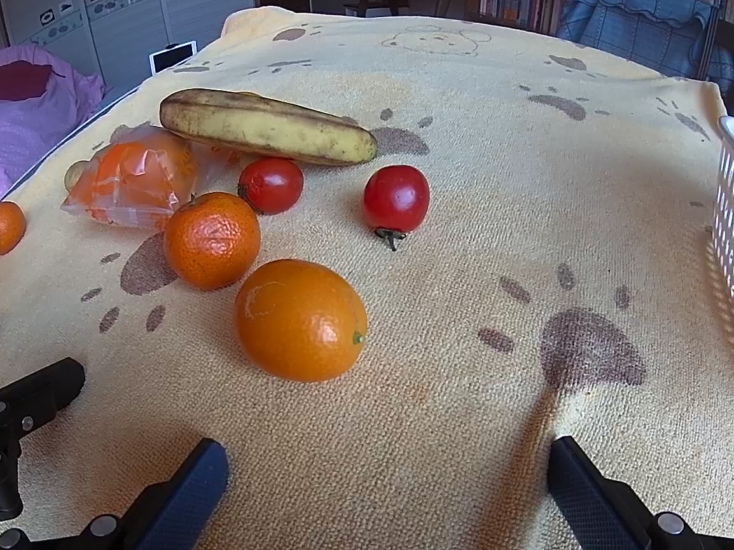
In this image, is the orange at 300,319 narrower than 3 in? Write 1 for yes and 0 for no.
1
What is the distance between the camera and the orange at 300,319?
In camera coordinates, the orange at 300,319 has a depth of 4.1 in.
